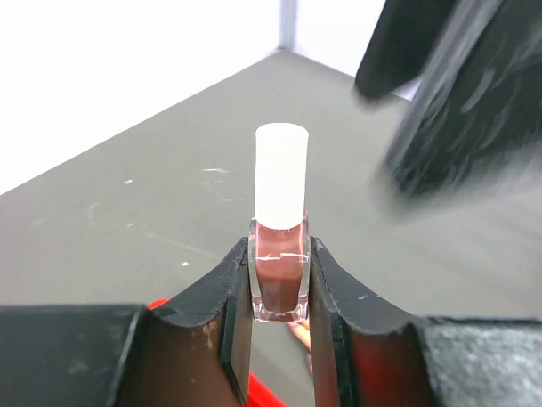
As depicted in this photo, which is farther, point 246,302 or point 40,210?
point 40,210

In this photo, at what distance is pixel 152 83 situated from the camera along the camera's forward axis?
0.68 metres

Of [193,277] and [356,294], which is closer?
[356,294]

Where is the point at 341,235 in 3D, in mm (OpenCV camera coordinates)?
(101, 46, 499)

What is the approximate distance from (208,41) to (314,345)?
2.465ft

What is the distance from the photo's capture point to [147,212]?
51.6cm

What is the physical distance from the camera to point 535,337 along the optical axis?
0.104 feet

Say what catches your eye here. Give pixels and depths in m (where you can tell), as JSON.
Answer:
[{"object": "square glass bottle", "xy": [279, 277]}, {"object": "smooth white cylindrical cap", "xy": [281, 170], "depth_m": 0.102}]

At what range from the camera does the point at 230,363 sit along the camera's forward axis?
0.08 m

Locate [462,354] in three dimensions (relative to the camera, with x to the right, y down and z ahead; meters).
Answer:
(0.017, 0.014, 0.031)

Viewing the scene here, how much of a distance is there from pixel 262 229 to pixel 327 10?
0.83 m

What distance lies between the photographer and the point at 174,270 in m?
0.45

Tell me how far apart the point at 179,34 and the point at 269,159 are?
0.68m

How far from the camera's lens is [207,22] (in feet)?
2.33

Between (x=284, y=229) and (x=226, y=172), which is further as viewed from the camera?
(x=226, y=172)

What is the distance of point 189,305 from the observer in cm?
8.1

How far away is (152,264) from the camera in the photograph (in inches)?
18.08

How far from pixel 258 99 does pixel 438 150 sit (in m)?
0.69
